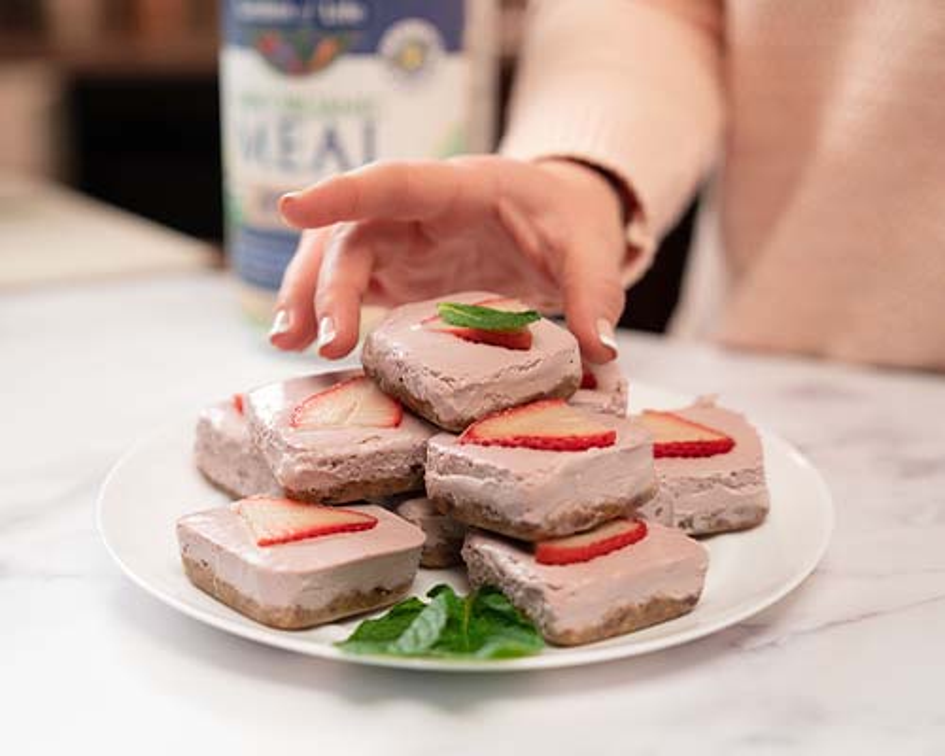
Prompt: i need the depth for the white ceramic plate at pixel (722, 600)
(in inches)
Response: 19.6 in

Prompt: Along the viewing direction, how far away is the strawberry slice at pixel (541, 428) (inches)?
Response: 19.9 in

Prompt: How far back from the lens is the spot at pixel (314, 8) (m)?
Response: 0.711 m

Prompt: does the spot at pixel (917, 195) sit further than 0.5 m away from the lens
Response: yes

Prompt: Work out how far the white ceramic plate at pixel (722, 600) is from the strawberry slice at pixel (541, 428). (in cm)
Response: 6.7 cm

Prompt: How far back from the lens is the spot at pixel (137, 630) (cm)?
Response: 49.7 cm

